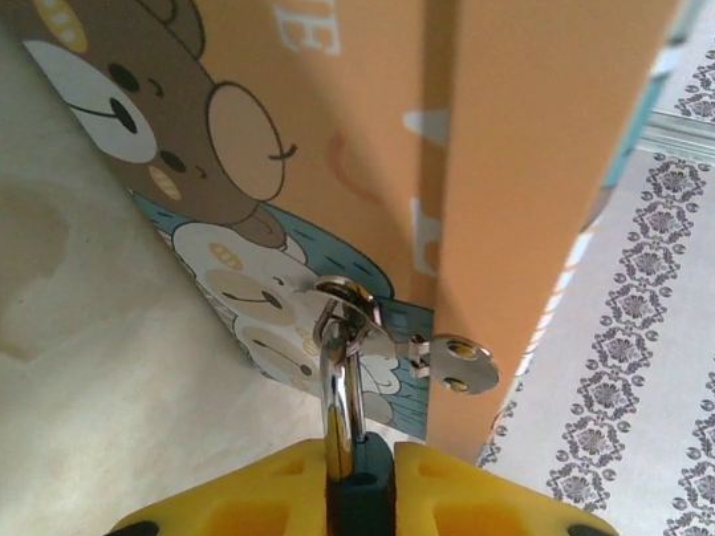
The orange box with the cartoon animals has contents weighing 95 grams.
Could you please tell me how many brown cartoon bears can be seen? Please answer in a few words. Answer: One brown bear
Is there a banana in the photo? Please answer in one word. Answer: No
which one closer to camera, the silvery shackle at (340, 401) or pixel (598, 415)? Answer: the silvery shackle at (340, 401)
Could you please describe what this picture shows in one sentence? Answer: A close-up view shows a yellow gripper at a padlock with a shiny metal shackle, hanging from a metal latch on an orange box printed with cartoon animals.
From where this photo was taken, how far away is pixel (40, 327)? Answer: ~88 mm
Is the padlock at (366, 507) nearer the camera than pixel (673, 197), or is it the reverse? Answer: the padlock at (366, 507)
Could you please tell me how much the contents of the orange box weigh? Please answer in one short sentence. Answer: The contents of the orange box weigh 95 grams.
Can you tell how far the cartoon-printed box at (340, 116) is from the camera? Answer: ~53 mm
